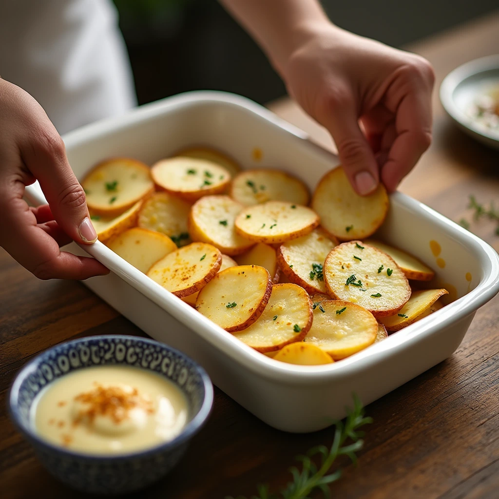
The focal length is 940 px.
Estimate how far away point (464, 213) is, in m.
0.790
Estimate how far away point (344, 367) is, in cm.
52.6
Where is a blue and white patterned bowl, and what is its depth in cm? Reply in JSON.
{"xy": [113, 465], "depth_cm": 47.4}
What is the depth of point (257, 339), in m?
0.589
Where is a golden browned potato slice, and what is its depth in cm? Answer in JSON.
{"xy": [366, 278], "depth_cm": 64.9}
